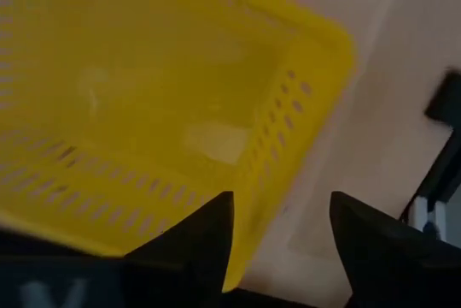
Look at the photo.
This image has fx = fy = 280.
The yellow basket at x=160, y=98 sits on which side of the fingers, left or right? Left.
How far in front of the end effector tip, along its axis, is the yellow basket? Roughly is fine. 5 cm.
Tell me whether the yellow basket is above or below the gripper axis in the wrist view, and how far. Roughly is fine. Up: 3 cm.
